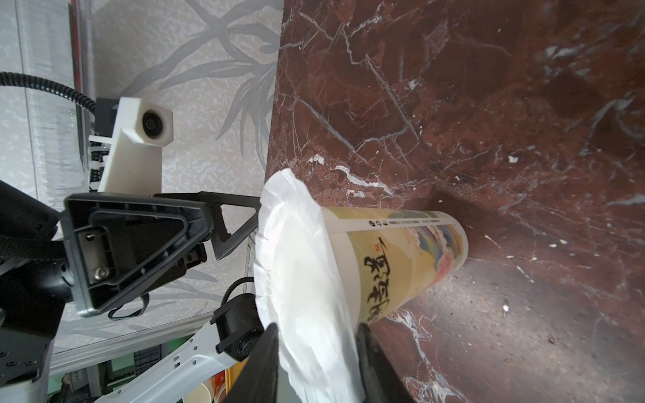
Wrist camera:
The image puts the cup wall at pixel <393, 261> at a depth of 13.4 cm.
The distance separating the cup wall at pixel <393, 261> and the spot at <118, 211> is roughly 16.0 cm.
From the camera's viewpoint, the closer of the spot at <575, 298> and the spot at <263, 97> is the spot at <575, 298>.
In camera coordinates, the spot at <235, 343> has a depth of 34.4 cm.
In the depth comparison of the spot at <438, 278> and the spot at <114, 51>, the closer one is the spot at <438, 278>.
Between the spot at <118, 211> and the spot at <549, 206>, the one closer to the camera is the spot at <118, 211>.
